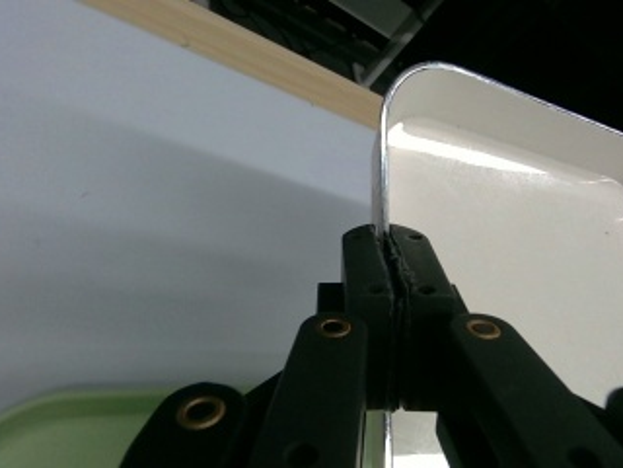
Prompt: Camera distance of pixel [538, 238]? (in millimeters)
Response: 154 mm

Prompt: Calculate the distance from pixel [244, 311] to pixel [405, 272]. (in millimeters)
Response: 158 mm

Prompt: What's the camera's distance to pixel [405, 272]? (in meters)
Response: 0.083 m

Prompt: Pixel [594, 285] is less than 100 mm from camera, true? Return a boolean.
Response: false

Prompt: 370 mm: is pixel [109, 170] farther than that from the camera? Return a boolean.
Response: false

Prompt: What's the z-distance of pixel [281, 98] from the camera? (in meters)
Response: 0.341 m

